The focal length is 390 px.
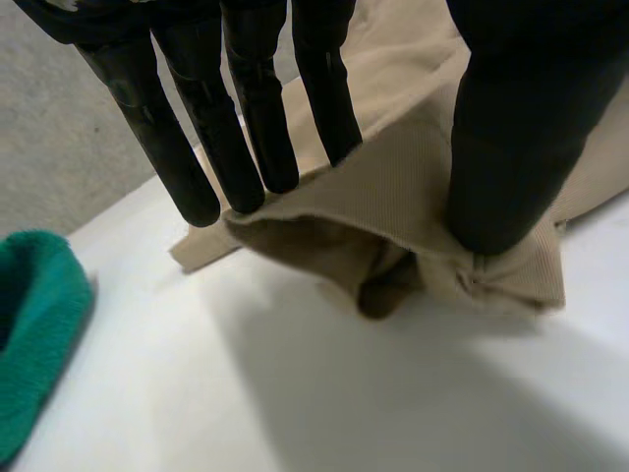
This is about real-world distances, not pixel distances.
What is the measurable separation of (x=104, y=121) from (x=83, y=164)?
0.07 m

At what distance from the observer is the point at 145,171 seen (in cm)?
60.8

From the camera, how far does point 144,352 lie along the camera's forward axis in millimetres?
211

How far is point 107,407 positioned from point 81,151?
0.49 m

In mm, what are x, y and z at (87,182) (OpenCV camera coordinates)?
(-342, -86, 575)

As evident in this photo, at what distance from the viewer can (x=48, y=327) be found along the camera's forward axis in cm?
23.6

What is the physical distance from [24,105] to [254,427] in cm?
58.2

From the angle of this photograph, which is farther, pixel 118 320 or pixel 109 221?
pixel 109 221

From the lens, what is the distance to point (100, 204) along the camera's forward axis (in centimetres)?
59.0

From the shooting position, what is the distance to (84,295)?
26.8 cm

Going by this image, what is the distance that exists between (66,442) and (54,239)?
0.539ft

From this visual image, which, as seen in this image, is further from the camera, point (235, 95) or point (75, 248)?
point (235, 95)

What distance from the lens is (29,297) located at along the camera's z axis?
27.7 cm

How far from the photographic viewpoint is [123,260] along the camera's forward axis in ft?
1.16

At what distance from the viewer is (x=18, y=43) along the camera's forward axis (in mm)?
495

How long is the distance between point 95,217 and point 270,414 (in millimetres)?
559

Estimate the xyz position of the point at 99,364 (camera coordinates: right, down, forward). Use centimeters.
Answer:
(-12.8, 7.4, 22.6)

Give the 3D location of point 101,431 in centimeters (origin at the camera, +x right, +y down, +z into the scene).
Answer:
(-10.0, 9.0, 17.9)

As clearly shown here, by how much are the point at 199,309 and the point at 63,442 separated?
89mm

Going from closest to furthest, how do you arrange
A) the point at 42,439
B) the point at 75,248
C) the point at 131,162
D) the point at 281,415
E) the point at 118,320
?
1. the point at 281,415
2. the point at 42,439
3. the point at 118,320
4. the point at 75,248
5. the point at 131,162

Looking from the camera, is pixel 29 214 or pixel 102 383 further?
pixel 29 214

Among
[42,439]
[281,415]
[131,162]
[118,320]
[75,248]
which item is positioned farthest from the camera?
[131,162]

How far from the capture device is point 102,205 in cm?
59.2
